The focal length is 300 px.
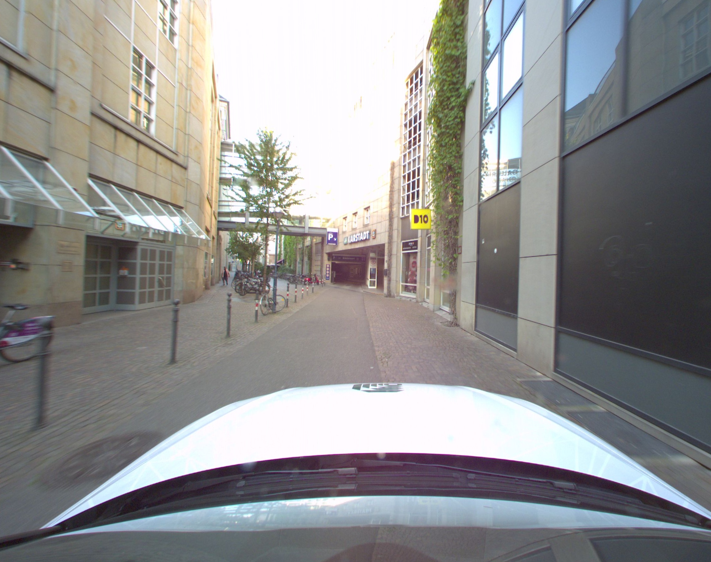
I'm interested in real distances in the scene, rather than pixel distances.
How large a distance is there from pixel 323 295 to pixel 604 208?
16707 mm

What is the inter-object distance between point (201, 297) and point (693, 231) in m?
17.0

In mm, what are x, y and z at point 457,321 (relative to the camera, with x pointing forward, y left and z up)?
(8591, -2931, -1129)

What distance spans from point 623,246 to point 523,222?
200cm

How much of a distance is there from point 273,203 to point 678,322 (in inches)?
657

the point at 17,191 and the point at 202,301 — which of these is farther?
the point at 202,301

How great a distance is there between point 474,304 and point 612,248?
4150 mm

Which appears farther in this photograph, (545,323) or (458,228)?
(458,228)

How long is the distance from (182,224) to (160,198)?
1.62m

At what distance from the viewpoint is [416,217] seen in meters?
12.0

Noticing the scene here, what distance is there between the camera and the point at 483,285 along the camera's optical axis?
22.0ft

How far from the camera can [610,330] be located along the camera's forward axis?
318 cm

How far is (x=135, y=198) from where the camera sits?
10206 mm

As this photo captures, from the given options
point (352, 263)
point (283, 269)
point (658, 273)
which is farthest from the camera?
point (283, 269)

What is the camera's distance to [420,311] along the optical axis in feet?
38.2

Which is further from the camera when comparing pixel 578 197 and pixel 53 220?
pixel 53 220

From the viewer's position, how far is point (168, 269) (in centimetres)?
1238

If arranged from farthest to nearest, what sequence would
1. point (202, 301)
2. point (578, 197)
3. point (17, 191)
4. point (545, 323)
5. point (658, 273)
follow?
point (202, 301) > point (17, 191) > point (545, 323) > point (578, 197) > point (658, 273)

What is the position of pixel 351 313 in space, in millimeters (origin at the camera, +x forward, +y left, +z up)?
(11115, 129, -1157)

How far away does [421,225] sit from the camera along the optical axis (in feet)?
39.4

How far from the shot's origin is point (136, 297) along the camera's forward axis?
35.2ft

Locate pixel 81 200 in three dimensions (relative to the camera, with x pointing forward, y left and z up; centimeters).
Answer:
(730, 626, 183)

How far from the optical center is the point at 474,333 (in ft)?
23.4
